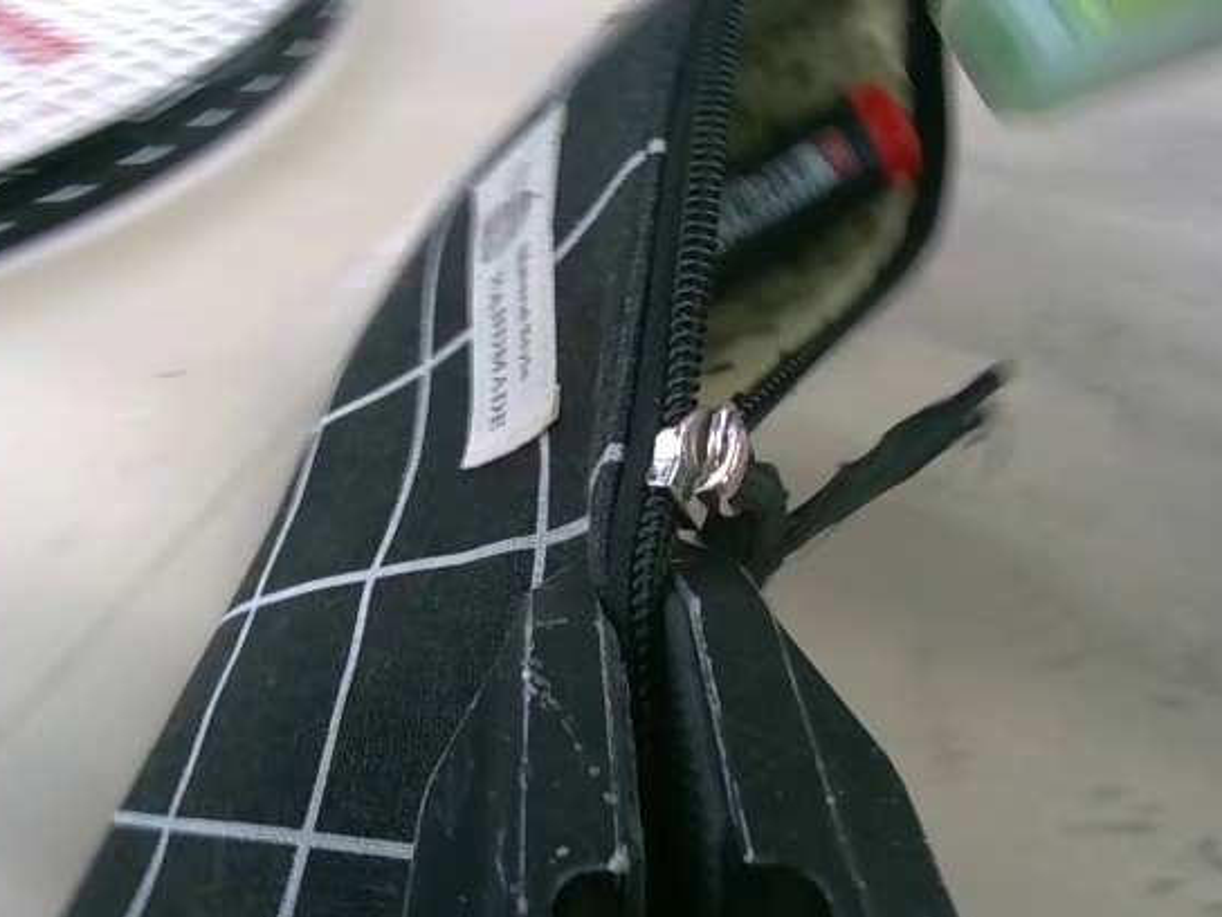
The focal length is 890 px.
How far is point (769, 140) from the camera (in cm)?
15.4
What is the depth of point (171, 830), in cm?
14.5
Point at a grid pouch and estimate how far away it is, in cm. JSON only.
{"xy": [378, 866], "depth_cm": 11.3}
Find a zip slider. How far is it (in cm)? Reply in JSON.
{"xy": [704, 455], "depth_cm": 8.4}
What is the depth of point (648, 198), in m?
0.107
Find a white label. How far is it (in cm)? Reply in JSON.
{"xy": [513, 201], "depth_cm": 15.9}
